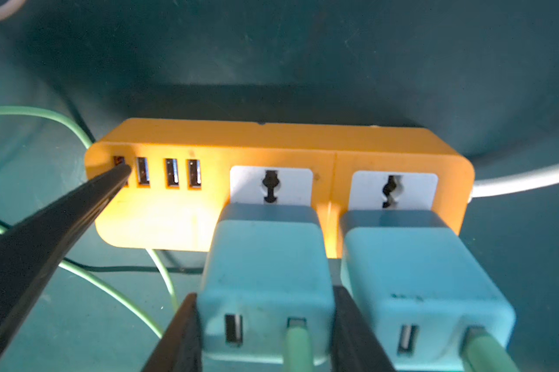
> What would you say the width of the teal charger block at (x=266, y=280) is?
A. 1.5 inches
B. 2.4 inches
A.
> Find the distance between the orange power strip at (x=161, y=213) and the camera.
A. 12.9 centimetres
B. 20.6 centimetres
A.
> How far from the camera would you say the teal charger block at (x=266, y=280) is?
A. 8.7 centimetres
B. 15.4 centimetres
A.
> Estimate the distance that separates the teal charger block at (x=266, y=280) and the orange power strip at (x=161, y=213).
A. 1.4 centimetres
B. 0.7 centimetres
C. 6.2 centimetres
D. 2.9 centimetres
C.
